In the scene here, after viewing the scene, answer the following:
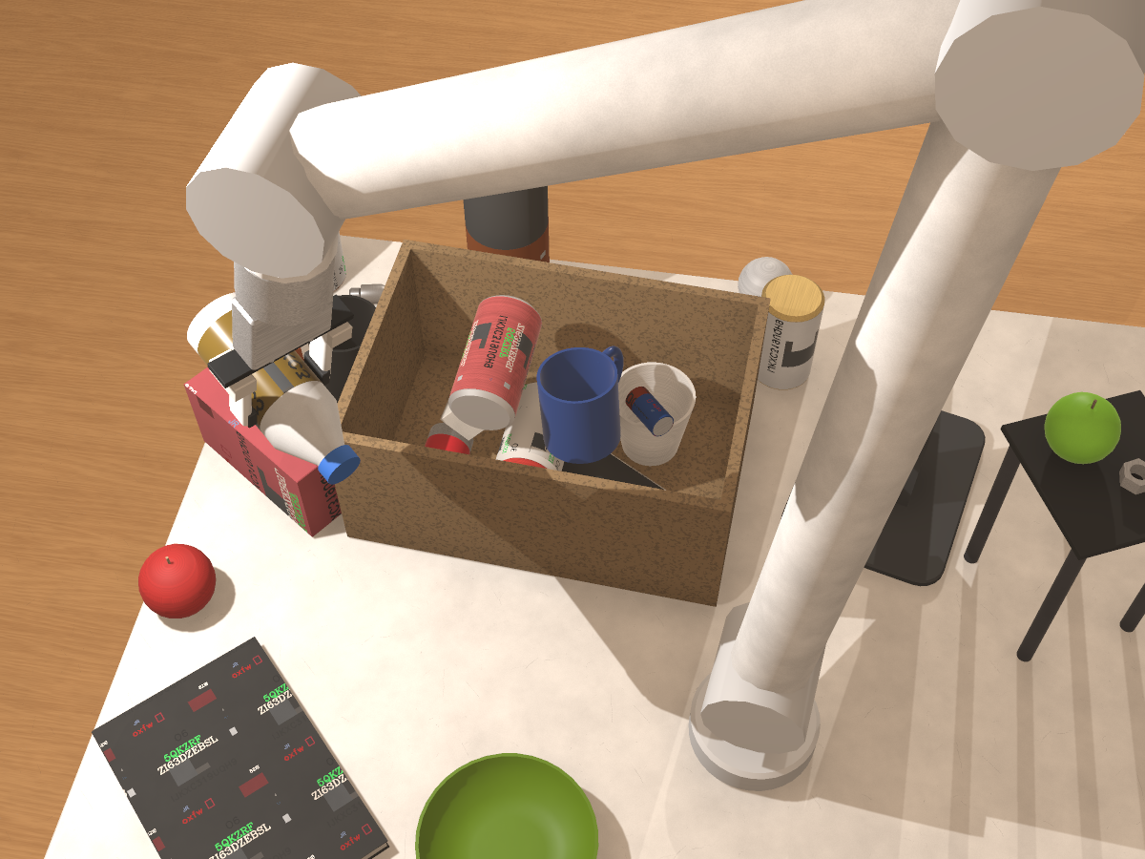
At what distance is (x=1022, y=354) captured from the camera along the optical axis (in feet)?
5.226

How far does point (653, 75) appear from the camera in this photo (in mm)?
724

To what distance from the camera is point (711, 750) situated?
1.275 meters

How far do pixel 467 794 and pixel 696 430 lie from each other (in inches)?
18.50

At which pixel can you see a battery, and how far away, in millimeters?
(649, 411), 1405 millimeters

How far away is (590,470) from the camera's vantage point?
1484mm

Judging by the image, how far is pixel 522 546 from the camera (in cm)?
138.8

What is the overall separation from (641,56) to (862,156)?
2225 mm

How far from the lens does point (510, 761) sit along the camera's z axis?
1275 mm

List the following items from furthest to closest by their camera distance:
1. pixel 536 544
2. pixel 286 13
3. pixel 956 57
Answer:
pixel 286 13, pixel 536 544, pixel 956 57

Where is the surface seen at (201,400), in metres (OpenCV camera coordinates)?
(-0.373, -0.029, 1.430)

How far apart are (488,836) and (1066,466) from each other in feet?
1.984

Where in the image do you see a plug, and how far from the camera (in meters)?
(368, 292), 1.624 meters

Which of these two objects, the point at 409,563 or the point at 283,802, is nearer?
the point at 283,802

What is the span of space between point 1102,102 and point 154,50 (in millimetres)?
2767

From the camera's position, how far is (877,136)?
289.2cm

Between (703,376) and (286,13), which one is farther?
(286,13)

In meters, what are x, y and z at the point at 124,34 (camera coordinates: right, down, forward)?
(-0.975, -0.858, 3.092)

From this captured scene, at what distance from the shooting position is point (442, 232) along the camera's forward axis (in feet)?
8.968
